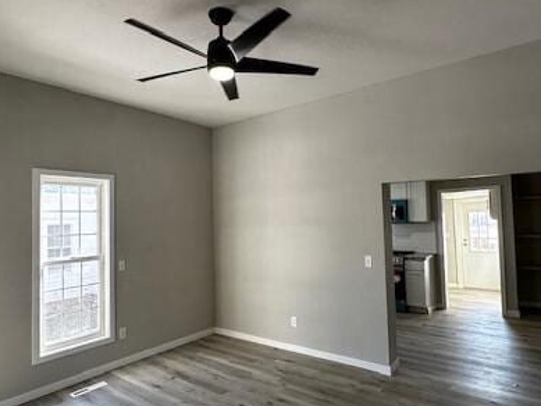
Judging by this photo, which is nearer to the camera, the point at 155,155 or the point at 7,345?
the point at 7,345

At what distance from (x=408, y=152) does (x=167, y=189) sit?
120 inches

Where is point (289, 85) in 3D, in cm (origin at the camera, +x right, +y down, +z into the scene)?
(20, -128, 387)

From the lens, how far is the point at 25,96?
11.2 feet

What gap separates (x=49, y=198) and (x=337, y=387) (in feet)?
11.7

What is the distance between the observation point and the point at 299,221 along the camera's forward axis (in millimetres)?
4559

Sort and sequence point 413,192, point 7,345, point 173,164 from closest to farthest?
point 7,345, point 173,164, point 413,192

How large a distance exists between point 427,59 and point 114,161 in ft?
11.6

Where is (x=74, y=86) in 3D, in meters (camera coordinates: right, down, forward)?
(-2.12, -1.25, 3.70)

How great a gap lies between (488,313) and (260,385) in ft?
14.9

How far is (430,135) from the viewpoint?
3660mm

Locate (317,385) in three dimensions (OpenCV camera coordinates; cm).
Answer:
(46, 185, 360)

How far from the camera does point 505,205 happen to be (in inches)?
243

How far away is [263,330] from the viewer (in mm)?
4884

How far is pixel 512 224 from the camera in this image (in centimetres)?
609

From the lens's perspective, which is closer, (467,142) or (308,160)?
(467,142)

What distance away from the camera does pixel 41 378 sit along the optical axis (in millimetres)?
3409

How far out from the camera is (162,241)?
15.4 feet

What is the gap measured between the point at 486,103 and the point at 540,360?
2.98 meters

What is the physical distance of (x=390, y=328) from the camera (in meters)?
3.90

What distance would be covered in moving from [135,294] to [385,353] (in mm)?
2985

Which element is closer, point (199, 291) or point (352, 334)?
point (352, 334)

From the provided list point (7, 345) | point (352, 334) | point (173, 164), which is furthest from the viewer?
point (173, 164)
